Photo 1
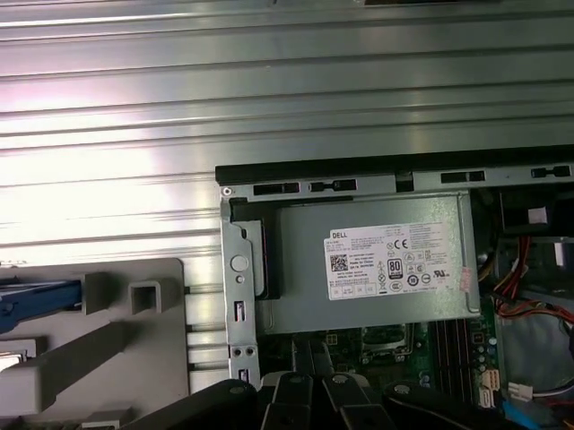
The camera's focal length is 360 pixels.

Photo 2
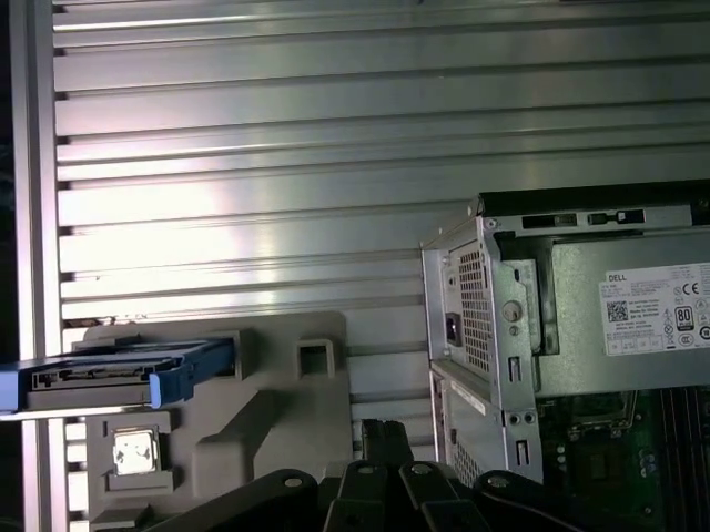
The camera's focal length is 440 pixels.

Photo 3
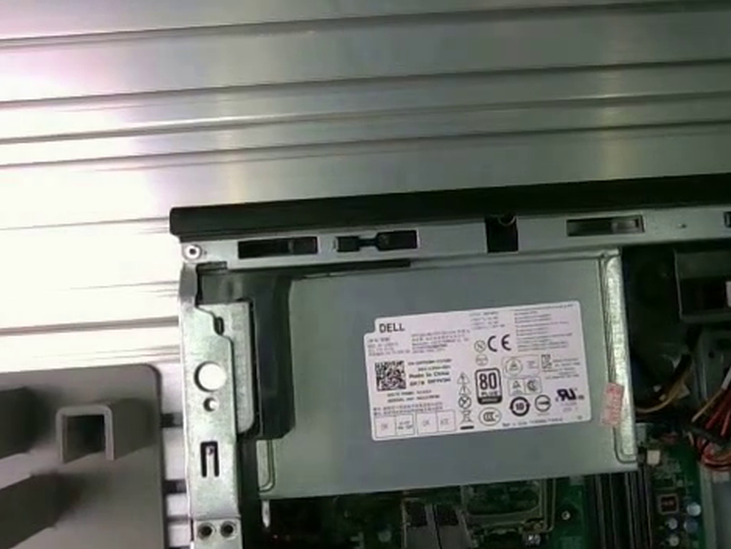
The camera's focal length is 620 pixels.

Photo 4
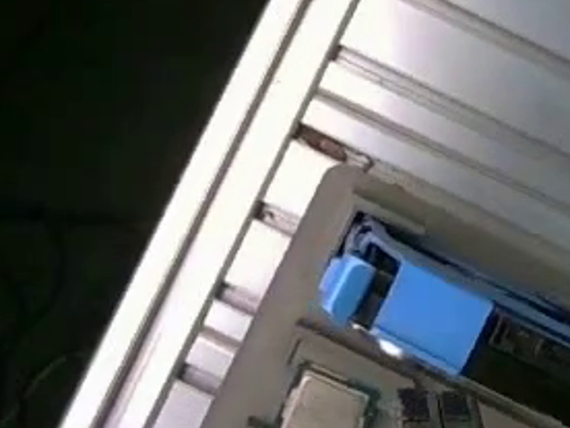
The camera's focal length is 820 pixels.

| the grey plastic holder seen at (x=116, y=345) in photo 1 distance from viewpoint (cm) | 33.9 |
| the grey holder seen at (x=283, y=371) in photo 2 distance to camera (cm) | 36.1 |
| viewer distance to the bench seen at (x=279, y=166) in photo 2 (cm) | 37.7 |
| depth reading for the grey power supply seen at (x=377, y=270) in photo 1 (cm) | 21.5 |
